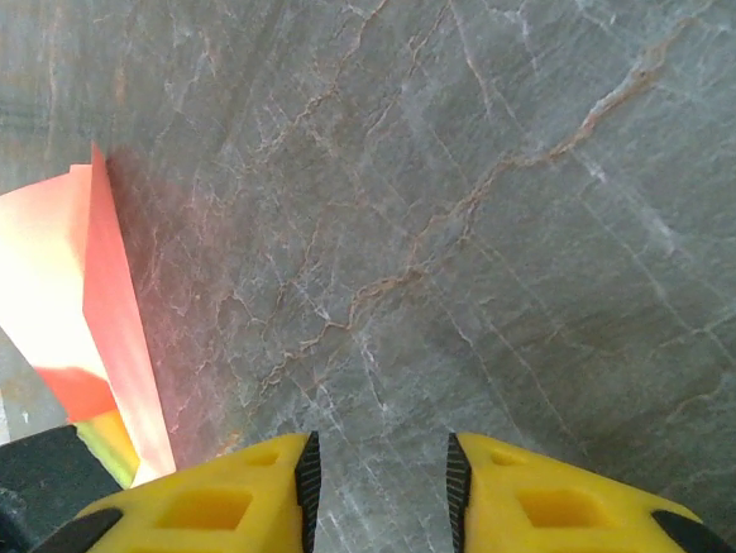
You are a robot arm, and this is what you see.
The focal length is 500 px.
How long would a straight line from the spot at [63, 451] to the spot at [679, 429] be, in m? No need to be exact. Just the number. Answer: 0.21
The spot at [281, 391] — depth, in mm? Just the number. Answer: 164
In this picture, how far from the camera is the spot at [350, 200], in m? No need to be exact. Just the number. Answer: 0.13
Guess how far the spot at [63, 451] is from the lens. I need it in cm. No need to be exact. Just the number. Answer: 19
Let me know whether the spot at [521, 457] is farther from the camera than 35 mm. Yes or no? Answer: Yes
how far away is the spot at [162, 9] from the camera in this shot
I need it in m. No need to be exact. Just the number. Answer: 0.19
